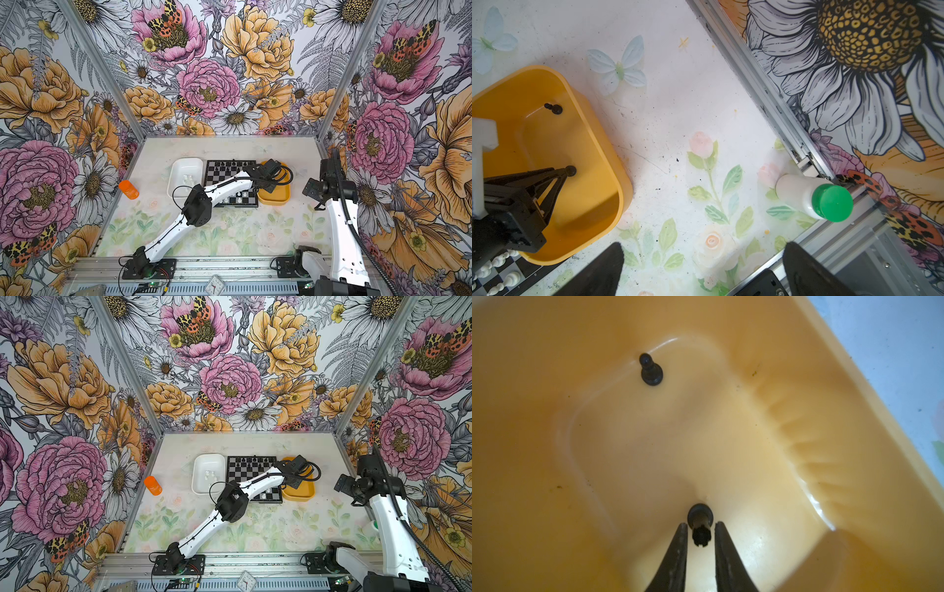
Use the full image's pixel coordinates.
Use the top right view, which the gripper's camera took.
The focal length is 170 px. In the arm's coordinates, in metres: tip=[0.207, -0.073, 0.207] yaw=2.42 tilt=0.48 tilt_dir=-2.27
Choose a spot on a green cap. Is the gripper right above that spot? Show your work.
Green cap: pixel (814, 197)
Going straight down, the gripper lands at: (702, 187)
Offset right in the image ≈ 0.136 m
Offset up in the image ≈ 0.005 m (as if seen from straight overhead; perspective puts the point's pixel below the landing spot)
Image right, in the arm's axes = (cos(yaw), sin(yaw)) = (cos(2.42), sin(2.42)) = (-0.751, 0.661)
Image up, in the arm's axes = (-sin(yaw), cos(yaw)) = (-0.661, -0.751)
Move = offset right · image right + offset up · image up = 0.136 · (-0.751, 0.661) + 0.005 · (-0.661, -0.751) = (-0.105, 0.086) m
New position = tip + move = (0.207, -0.073) + (-0.105, 0.086) = (0.102, 0.013) m
Distance to move = √((-0.105)² + 0.086²) = 0.136 m
Lined up (within 0.02 m)? 0.136 ≥ 0.02, so no
